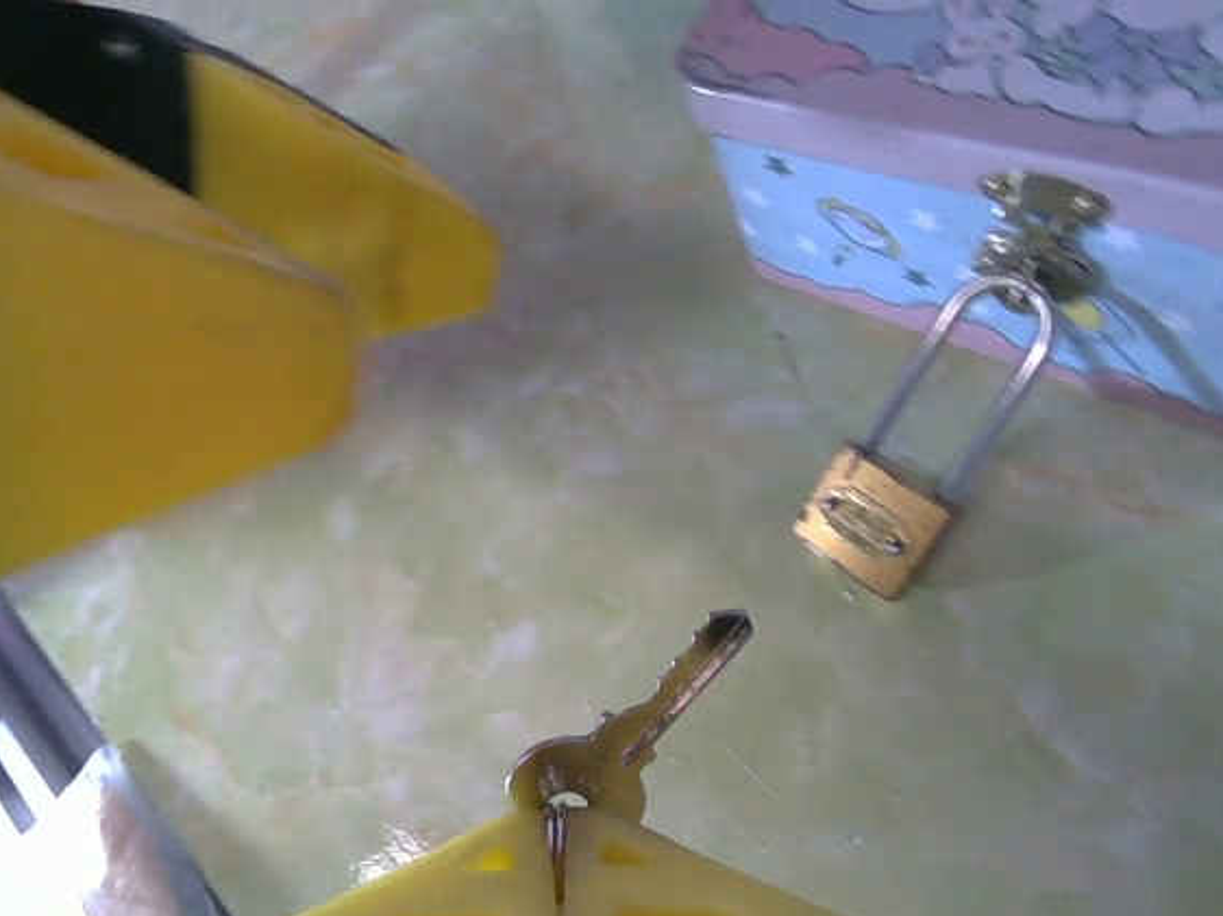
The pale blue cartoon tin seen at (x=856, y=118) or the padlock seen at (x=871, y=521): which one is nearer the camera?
The pale blue cartoon tin
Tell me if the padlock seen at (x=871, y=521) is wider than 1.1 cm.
Yes
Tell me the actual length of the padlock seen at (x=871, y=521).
~7.2 cm
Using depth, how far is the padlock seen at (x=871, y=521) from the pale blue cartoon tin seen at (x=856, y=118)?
~8.5 cm
